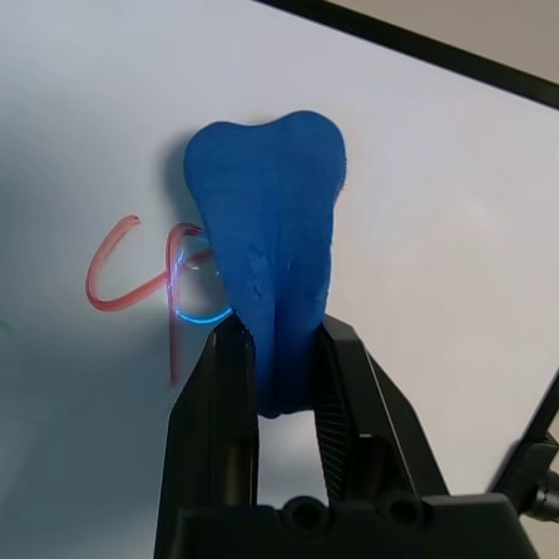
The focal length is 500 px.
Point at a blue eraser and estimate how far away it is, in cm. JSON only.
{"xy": [265, 182], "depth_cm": 12.0}
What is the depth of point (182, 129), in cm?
15.9
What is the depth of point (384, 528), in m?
0.07
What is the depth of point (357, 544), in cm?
6.3
